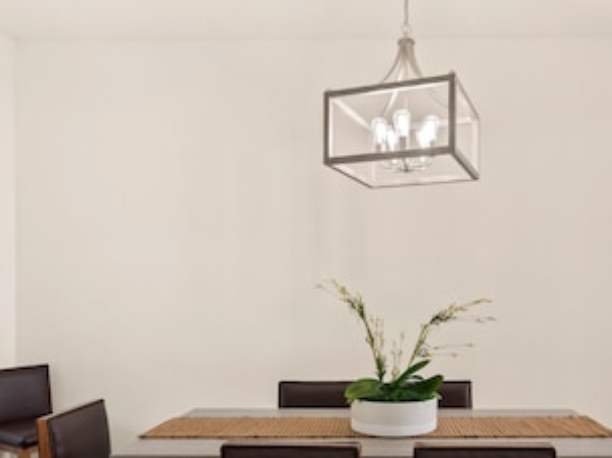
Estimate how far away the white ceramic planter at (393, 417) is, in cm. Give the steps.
Edge pixels: (349, 420), (438, 417)
Actual size ≈ 32.5 cm
Size in pixels = √((438 - 349)² + (420 - 417)²) = 89 px
Focal length ≈ 630 px
Depth = focal length × actual size / size in pixels = 630 × 32.5 / 89 = 230.1 cm
